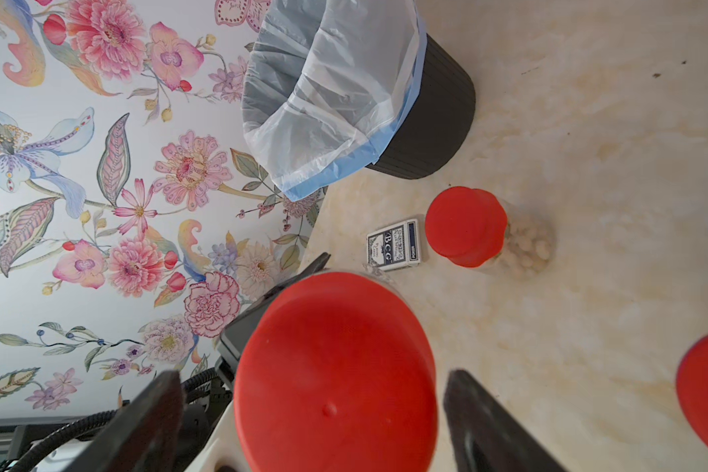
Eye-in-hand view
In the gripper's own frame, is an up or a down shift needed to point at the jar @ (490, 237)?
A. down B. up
A
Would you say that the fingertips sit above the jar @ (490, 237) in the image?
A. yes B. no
B
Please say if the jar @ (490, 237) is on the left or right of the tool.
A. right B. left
A
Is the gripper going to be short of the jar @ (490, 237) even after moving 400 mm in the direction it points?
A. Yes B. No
B
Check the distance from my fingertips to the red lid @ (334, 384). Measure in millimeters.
7 mm
